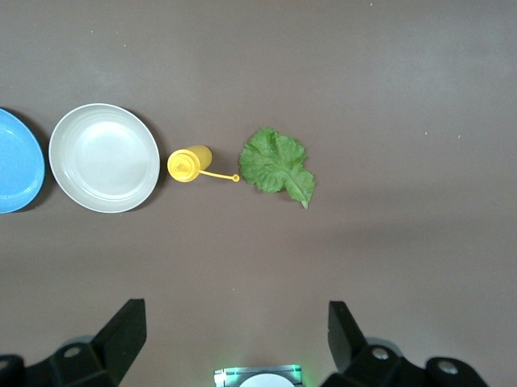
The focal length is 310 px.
Question: To check whether a tray fits between them, you run a ruler from the leaf toward the yellow squeeze bottle @ 187,163. Which way in the picture does it point, right or left?
1. right 2. left
Answer: 2

Question: To push the leaf away from the yellow squeeze bottle @ 187,163, which side of the leaf does my hand go on, right or left, from the camera's view?
1. left 2. right
Answer: 1

